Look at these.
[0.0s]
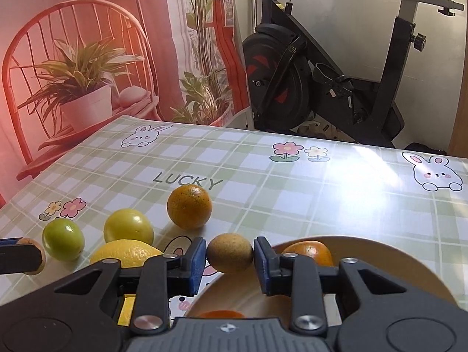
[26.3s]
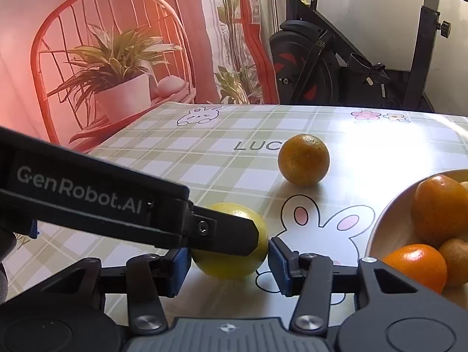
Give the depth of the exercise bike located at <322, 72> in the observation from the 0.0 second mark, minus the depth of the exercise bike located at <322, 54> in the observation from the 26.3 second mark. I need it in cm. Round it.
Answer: -24 centimeters
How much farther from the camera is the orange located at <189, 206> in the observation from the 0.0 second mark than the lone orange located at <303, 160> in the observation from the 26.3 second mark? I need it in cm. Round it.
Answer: 4 centimeters
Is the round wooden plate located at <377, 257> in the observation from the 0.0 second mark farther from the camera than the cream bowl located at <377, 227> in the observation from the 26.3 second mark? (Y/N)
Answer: Y
